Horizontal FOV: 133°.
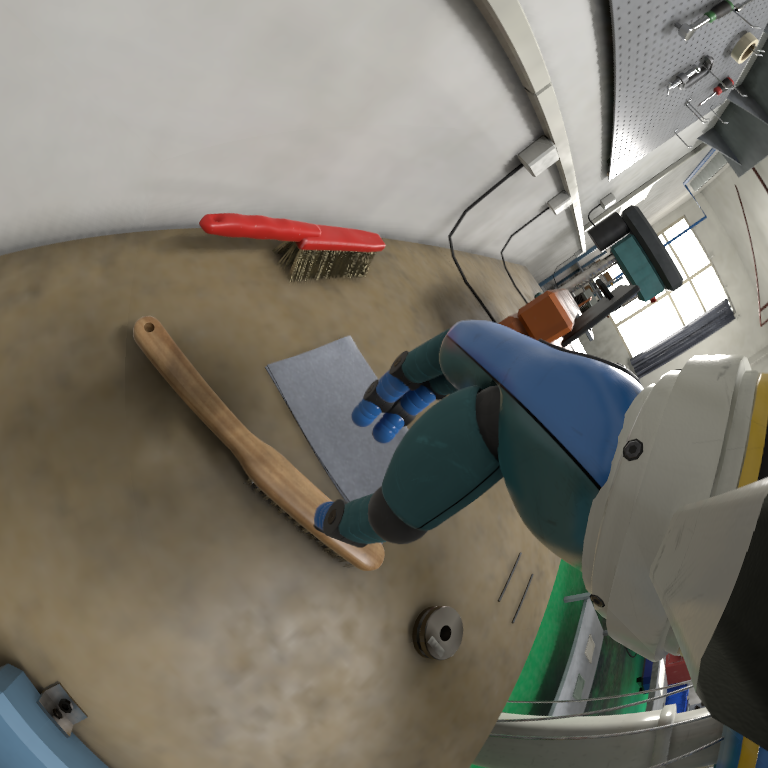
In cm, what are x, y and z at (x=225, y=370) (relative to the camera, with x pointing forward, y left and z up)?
(26.7, 13.9, 1.2)

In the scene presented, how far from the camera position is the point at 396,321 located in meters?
0.48

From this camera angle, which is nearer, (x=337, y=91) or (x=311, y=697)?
(x=311, y=697)

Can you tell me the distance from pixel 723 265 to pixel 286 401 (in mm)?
8444

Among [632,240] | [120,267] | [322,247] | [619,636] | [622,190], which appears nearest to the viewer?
[619,636]

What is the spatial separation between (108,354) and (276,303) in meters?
0.19

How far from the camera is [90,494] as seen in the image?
0.15 meters

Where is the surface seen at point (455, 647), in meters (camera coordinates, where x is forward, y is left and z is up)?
(0.256, -0.073, -0.269)

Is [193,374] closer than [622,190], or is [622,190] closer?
[193,374]

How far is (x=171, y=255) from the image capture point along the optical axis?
0.892ft

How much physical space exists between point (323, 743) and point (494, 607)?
0.27m

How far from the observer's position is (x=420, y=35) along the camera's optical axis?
0.20 meters

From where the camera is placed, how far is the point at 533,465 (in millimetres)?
63

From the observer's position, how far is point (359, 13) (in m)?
0.15

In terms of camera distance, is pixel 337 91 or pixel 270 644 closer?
pixel 270 644

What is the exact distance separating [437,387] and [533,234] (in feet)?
4.29

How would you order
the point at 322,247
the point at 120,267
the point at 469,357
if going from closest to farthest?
the point at 469,357 → the point at 120,267 → the point at 322,247

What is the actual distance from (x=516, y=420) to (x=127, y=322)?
29.4 cm

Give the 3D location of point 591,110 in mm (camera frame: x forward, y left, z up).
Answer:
(422, -436, 574)

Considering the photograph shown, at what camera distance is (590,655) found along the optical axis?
1.48 meters

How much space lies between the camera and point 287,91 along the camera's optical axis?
214 mm

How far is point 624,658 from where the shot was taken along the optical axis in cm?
229.8

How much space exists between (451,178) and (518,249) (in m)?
0.92
